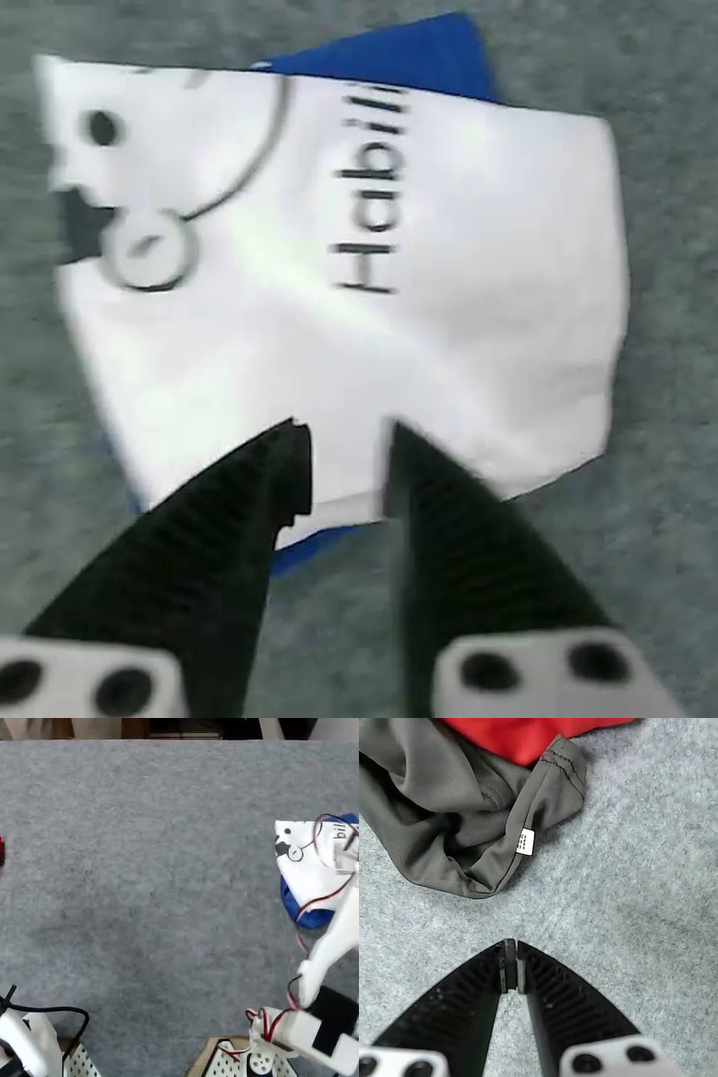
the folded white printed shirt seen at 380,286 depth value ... 218mm
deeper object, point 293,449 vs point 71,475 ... point 71,475
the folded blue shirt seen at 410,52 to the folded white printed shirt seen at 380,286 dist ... 90mm
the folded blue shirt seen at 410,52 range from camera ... 242mm
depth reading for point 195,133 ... 204mm
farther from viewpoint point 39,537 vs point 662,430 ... point 662,430
